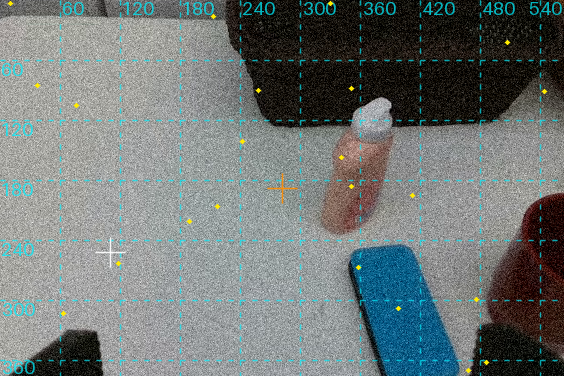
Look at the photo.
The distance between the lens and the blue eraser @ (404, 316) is 41.0 cm.
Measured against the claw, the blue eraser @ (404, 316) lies right.
